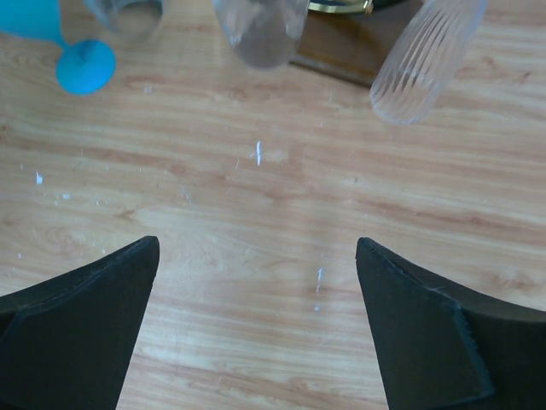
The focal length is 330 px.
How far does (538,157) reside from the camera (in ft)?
1.113

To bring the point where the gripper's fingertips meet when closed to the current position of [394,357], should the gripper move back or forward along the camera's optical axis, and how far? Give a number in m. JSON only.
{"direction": "back", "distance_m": 0.044}

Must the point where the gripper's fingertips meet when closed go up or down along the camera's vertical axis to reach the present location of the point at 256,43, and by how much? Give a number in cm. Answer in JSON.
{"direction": "up", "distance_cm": 13.5}

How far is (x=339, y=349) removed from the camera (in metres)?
0.313

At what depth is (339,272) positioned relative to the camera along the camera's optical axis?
1.079 ft

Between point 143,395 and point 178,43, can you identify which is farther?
point 178,43

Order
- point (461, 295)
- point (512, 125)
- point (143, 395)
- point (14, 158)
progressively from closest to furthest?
point (461, 295), point (143, 395), point (512, 125), point (14, 158)

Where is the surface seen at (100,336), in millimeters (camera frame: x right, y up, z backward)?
(-51, -40, -99)

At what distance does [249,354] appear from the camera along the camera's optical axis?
0.318 metres

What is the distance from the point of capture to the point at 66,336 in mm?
82

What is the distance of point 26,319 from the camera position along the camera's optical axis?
69mm

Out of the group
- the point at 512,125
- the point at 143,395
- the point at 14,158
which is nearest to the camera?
the point at 143,395

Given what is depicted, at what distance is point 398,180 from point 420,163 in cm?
3.0

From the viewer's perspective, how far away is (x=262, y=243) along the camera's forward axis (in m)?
0.340

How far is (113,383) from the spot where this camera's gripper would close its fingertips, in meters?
0.073

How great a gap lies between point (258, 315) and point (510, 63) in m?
0.385

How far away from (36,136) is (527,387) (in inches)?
18.61

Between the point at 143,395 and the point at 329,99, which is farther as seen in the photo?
the point at 329,99

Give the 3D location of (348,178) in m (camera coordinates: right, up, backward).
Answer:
(0.082, 0.026, -0.349)

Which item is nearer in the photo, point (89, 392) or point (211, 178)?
point (89, 392)

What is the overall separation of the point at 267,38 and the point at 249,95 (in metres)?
0.145

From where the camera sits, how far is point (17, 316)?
67mm

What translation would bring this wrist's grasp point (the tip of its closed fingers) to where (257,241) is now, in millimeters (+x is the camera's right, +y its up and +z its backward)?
(-7, -20, -192)

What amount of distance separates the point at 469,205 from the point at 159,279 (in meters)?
0.326

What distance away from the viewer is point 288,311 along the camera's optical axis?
32.4 centimetres

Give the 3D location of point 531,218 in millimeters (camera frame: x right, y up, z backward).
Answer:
(260, -15, -327)

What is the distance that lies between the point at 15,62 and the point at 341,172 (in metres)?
0.423
